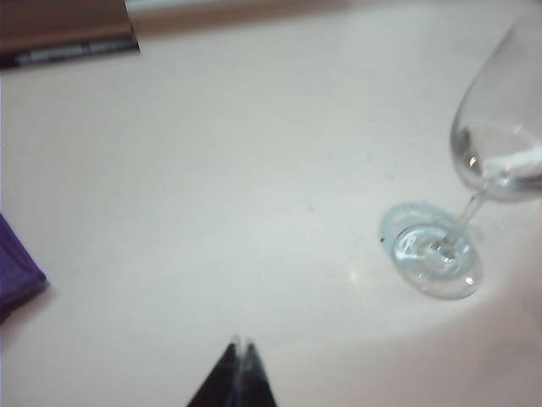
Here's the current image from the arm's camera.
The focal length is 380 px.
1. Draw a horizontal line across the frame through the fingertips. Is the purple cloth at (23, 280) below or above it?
above
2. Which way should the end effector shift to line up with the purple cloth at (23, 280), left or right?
left
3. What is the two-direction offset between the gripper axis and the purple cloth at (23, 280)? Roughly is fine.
left by 7 inches; down by 4 inches
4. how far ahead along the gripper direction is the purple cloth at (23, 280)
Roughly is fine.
around 6 inches
